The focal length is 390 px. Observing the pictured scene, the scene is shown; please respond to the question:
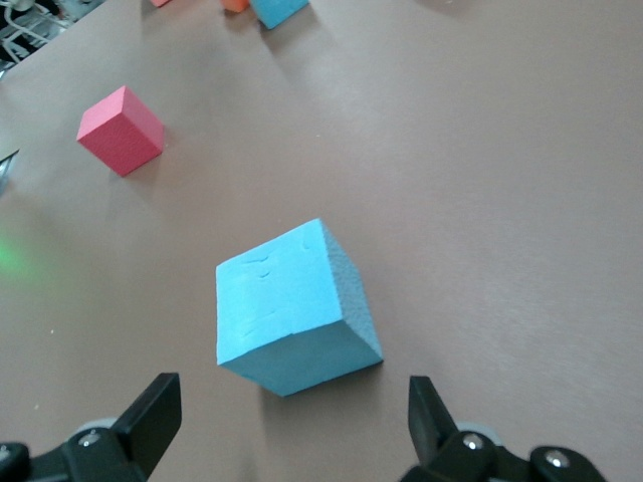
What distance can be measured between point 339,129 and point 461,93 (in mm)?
100

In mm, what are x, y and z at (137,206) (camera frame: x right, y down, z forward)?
(-191, -37, 396)

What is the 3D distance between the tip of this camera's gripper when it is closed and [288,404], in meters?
0.06

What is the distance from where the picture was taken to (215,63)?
1.662 feet

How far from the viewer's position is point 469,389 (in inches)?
7.21

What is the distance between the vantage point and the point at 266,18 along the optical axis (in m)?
0.48

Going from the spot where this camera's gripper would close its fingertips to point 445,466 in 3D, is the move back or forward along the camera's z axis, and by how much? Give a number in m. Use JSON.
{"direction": "back", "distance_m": 0.071}

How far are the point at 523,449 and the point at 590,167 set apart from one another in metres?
0.16

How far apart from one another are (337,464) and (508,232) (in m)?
0.15

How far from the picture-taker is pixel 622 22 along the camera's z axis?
264 mm

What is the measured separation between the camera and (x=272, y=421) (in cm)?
21.5

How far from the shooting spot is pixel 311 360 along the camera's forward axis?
190 millimetres

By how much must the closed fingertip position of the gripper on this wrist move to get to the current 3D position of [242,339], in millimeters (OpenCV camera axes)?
(-26, -15, 13)

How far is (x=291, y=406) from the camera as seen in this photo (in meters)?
0.21

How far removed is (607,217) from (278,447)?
0.21m

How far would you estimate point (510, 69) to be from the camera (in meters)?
0.28

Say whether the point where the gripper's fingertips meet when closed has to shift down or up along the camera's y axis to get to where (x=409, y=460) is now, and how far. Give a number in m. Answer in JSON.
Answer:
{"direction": "down", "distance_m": 0.041}

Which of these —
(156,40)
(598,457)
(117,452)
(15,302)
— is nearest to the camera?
(117,452)

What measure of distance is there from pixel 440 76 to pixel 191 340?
0.911 feet

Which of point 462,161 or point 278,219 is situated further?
point 278,219

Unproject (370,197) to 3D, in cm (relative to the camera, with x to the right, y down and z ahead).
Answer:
(3.2, -3.2, 27.3)

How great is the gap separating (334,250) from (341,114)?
18.0 centimetres

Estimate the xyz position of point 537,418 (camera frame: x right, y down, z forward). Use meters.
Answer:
(0.092, 0.076, 0.166)

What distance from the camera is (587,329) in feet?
0.58

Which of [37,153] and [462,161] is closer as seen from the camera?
[462,161]

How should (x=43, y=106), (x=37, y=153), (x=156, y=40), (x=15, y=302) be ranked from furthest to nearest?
1. (x=43, y=106)
2. (x=156, y=40)
3. (x=37, y=153)
4. (x=15, y=302)

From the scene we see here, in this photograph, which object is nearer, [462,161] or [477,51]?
[462,161]
